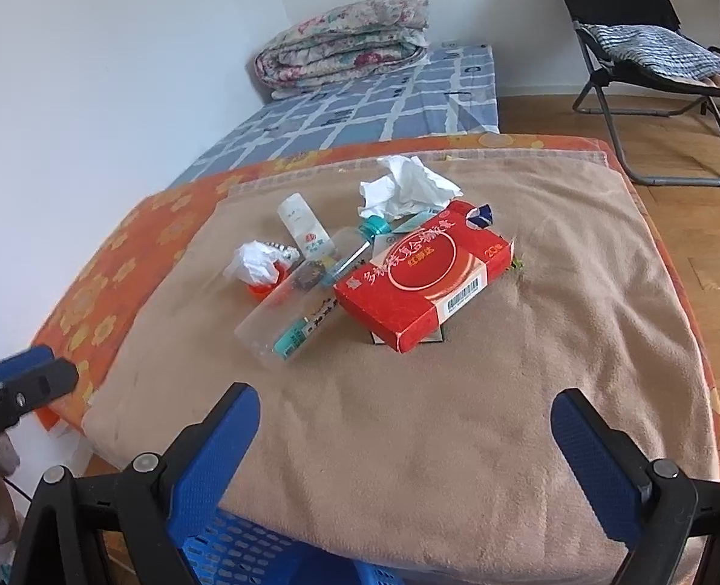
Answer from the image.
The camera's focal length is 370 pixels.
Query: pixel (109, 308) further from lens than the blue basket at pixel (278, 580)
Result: yes
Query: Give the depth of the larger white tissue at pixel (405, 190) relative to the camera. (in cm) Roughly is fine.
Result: 44
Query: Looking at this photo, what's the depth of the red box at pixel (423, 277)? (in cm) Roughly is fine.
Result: 28
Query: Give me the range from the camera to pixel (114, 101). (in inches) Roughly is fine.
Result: 33
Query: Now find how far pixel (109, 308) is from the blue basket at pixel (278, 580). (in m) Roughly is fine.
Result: 0.54
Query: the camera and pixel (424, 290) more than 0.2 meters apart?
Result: yes
